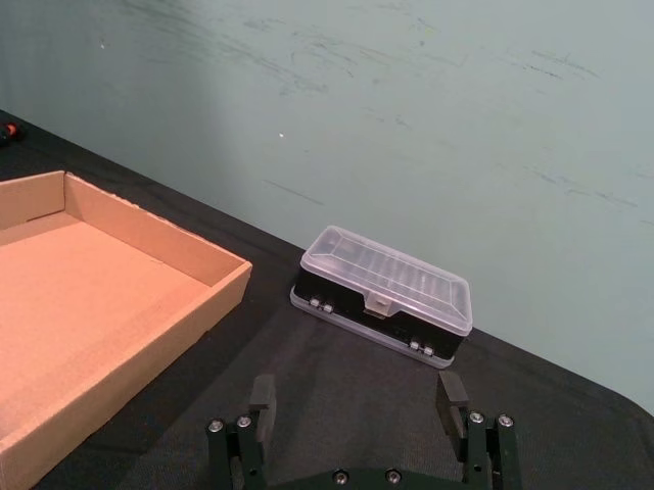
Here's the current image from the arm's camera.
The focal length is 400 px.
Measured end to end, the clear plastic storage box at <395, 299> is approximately six inches.
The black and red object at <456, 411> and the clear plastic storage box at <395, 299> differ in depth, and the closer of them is the black and red object.
